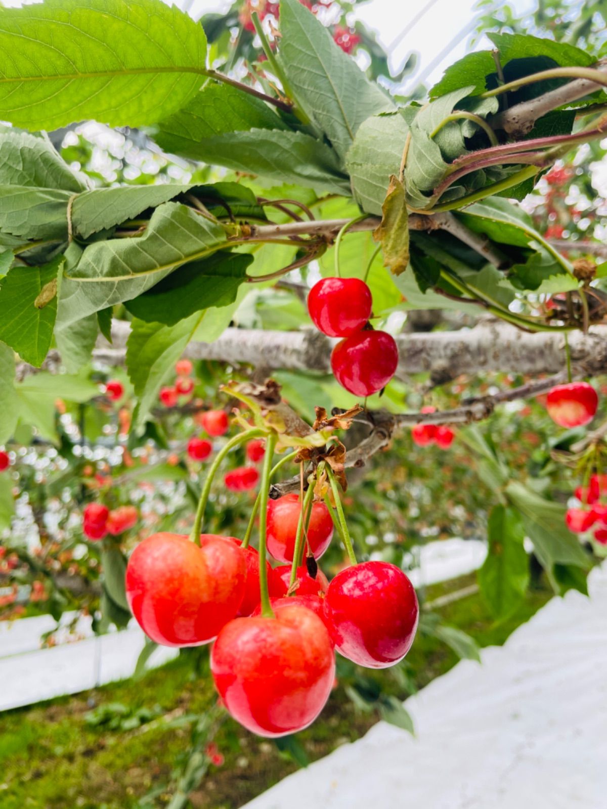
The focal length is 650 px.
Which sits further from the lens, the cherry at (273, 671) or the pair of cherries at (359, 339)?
the pair of cherries

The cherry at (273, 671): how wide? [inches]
1.0 inches

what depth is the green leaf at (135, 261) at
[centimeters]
17.4 centimeters

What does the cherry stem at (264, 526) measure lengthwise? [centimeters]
4.0 centimeters

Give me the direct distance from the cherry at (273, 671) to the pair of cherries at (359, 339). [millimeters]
101 millimeters

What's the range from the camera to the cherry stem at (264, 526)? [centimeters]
14.5 centimeters

